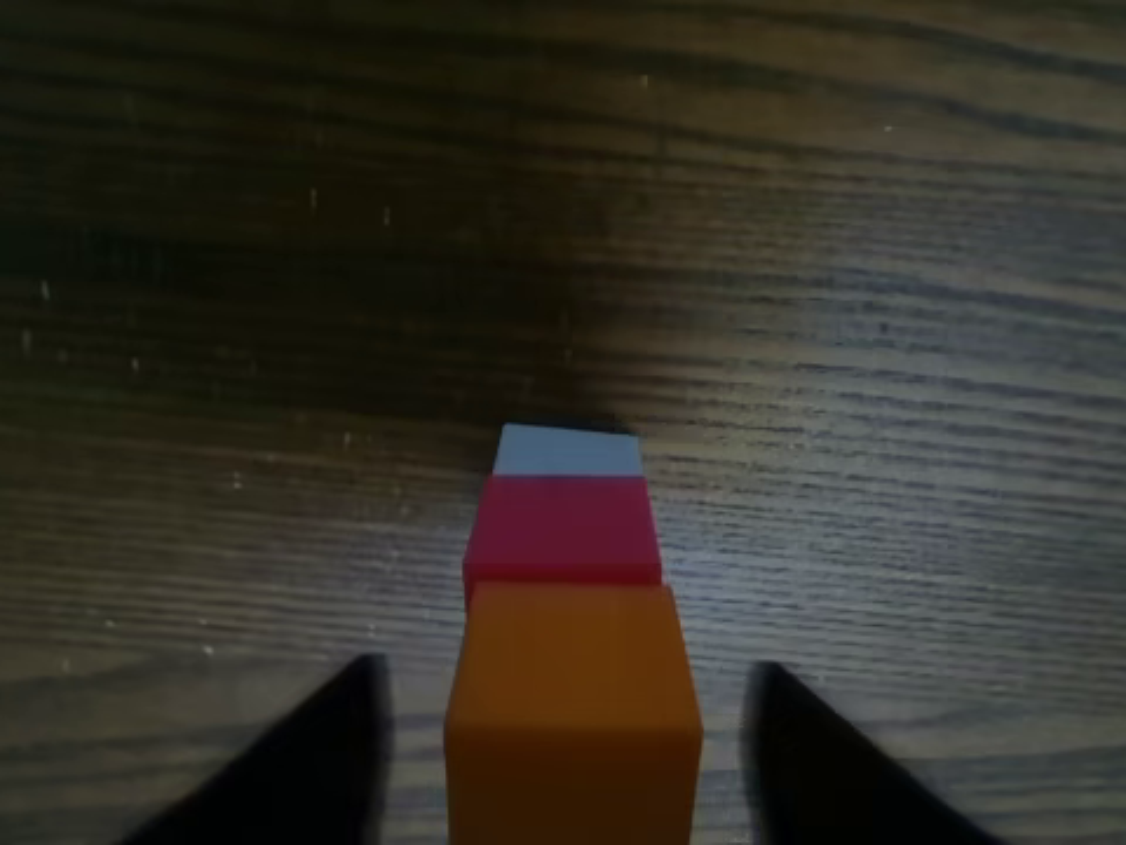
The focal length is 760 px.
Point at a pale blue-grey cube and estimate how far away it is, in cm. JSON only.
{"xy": [571, 451], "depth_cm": 14.0}
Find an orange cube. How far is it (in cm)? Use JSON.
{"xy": [573, 719], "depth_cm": 7.6}
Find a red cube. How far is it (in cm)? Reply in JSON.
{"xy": [561, 529], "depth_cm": 10.8}
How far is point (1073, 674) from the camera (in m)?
0.163
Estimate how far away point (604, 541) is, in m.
0.104
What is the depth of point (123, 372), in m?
0.143
